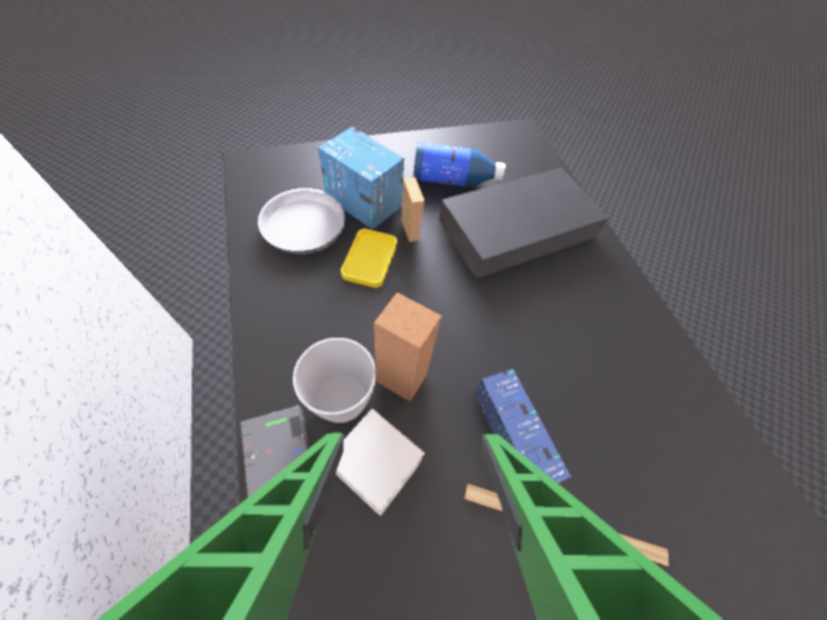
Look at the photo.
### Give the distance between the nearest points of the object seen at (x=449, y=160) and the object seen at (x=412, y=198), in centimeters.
8 centimeters.

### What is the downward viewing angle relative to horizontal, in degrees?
58°.

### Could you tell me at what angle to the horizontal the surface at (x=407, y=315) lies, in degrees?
0°.

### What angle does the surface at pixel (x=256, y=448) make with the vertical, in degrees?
90°.

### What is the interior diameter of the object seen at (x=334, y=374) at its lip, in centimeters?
8 centimeters.

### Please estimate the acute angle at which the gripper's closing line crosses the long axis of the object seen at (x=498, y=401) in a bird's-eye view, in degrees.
69°.

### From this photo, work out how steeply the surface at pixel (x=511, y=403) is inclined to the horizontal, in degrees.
0°.

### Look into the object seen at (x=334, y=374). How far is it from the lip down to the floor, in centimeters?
8 centimeters.

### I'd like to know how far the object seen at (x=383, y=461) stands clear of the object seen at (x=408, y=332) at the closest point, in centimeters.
5 centimeters.

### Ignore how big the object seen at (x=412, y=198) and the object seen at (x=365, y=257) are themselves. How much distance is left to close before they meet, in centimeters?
2 centimeters.

